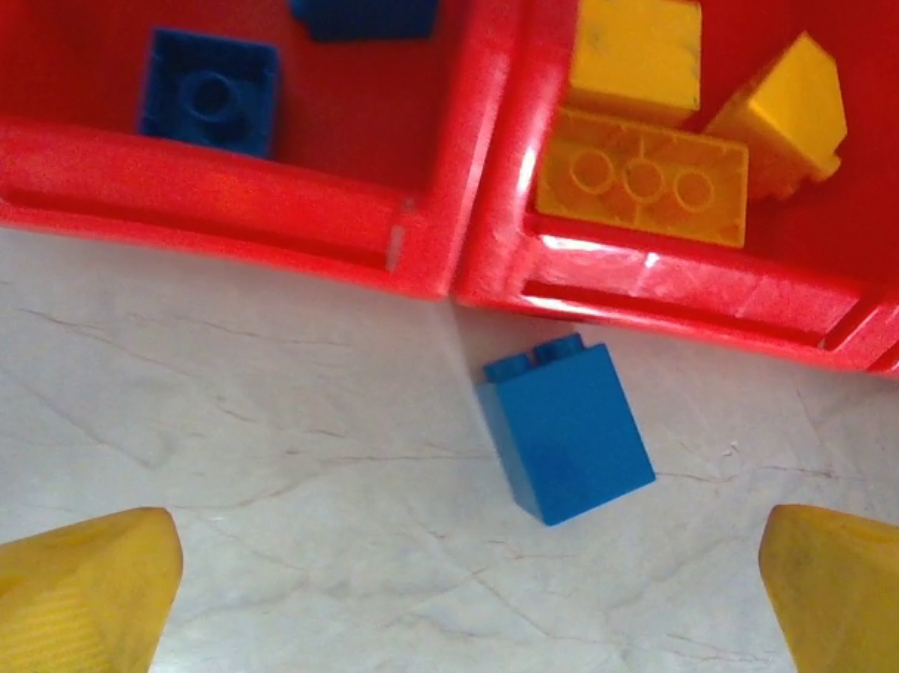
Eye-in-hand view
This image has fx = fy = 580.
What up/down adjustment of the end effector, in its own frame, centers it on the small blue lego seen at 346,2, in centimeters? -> 8.2 cm up
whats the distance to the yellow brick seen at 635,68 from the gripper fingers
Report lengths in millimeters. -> 129 mm
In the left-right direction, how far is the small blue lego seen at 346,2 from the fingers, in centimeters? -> 3.3 cm left
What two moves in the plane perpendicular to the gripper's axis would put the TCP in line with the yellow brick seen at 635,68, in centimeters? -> 4.6 cm right; 6.5 cm up
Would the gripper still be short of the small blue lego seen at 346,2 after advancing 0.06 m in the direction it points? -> Yes
